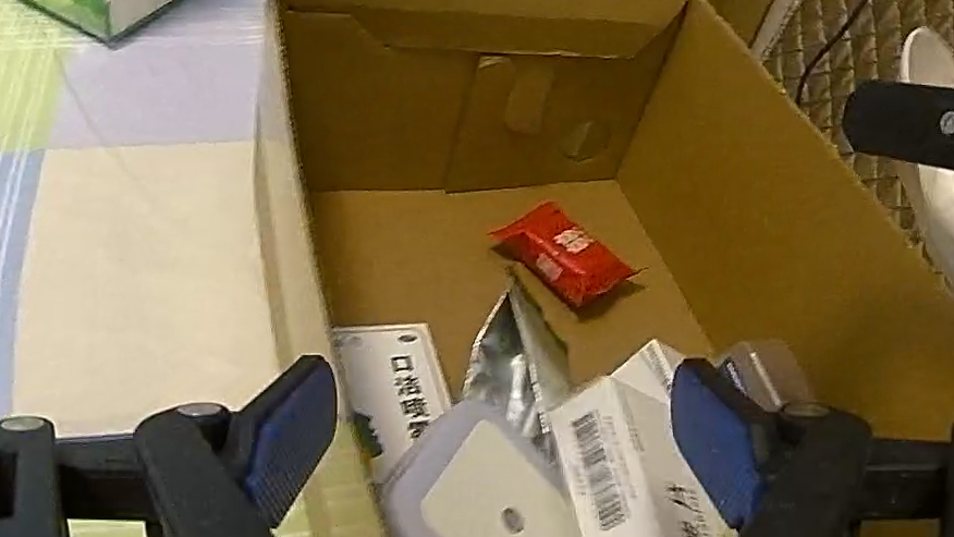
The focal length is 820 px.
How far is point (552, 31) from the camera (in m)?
0.38
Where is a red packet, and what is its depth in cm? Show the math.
Location: (546, 241)
Edge pixels: (519, 219), (607, 292)
Size in the image = √((607 − 519)² + (292 − 219)²) = 114 px
Physical size ≈ 5.7 cm
Distance from the camera = focal length × physical size ÷ size in the image = 820 × 5.7 ÷ 114 = 41.0 cm
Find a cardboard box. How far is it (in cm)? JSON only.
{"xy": [425, 108], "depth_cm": 38.9}
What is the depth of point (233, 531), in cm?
7.0
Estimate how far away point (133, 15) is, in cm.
45.8
